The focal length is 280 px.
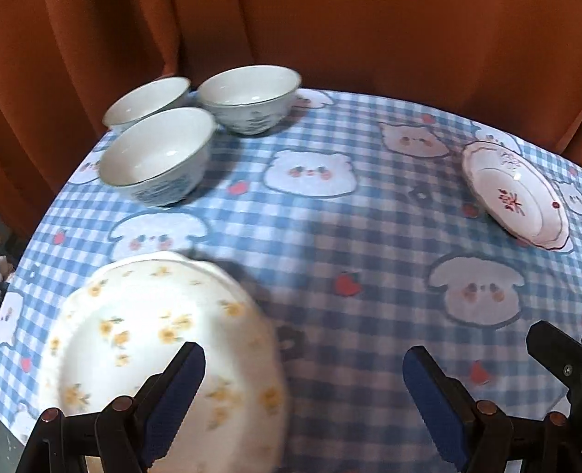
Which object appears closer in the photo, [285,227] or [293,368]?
[293,368]

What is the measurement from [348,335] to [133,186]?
21.6cm

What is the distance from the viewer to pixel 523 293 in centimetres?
22.1

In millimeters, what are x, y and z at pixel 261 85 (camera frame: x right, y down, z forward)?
(-43, -211, 354)

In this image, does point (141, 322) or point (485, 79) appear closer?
point (141, 322)

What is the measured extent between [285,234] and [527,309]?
26.5 cm

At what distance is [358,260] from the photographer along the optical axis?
0.248 metres

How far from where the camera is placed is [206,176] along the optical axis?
1.041ft

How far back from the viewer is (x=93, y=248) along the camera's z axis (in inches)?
10.51

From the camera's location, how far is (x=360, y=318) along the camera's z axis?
217 millimetres

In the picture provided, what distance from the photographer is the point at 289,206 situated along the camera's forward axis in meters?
0.286

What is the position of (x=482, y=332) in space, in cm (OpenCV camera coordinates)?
(17.3, 8.1, 20.3)

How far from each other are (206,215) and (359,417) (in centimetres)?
23.5

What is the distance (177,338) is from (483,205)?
1.026 ft

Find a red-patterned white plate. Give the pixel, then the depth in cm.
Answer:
(516, 196), 29.2 cm

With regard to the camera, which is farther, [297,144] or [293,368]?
[297,144]

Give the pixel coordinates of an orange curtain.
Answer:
[345,16]

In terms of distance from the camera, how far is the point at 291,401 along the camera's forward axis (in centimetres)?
18.2

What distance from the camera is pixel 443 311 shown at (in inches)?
8.53
